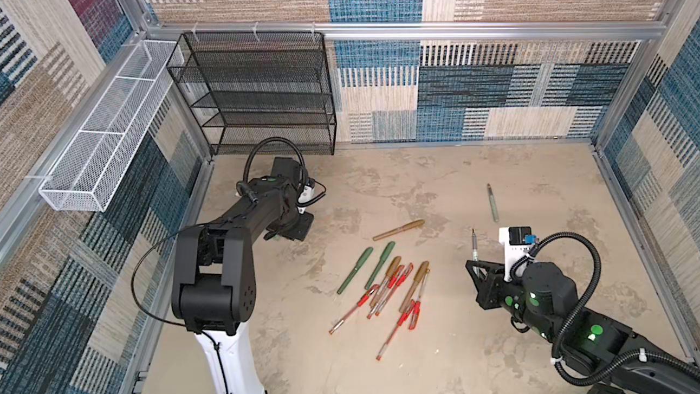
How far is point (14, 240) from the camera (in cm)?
59.1
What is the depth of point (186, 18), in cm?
94.1
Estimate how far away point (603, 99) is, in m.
1.15
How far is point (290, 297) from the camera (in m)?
0.93
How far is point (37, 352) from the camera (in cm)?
66.7
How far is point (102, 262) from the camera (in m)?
0.82
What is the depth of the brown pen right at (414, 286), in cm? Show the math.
Physical size ≈ 13.5 cm
Edge pixels: (401, 313), (427, 260)
Size in the image = sqrt((427 - 401)^2 + (313 - 260)^2) = 59 px
Focal length ≈ 410 px
Distance from the camera = focal length * physical size / size in the image = 410 * 13.5 / 59 = 93.8 cm
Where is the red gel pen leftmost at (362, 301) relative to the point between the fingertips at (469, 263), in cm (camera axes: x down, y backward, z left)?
11.3, -13.9, 21.4
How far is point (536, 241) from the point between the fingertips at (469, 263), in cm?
15.4
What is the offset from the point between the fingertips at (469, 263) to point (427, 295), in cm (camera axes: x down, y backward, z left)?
10.3, -15.1, 6.5
